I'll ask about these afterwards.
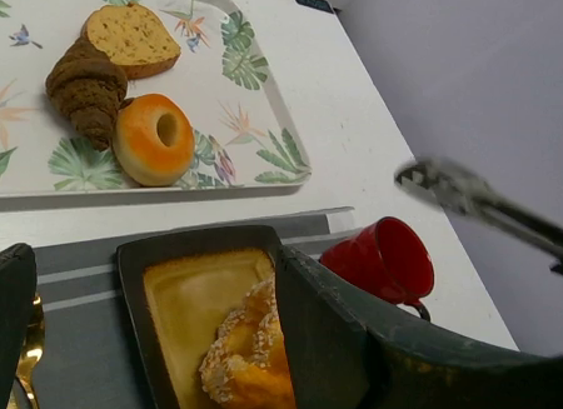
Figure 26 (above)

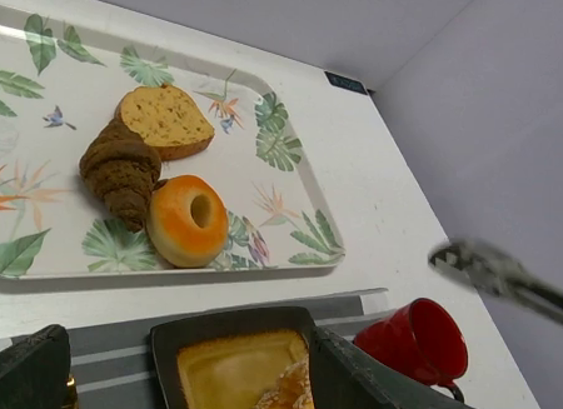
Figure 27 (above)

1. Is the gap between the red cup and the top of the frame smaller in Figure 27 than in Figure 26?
no
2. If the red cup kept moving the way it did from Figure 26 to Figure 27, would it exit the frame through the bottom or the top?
the bottom
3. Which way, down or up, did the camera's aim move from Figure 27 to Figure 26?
down
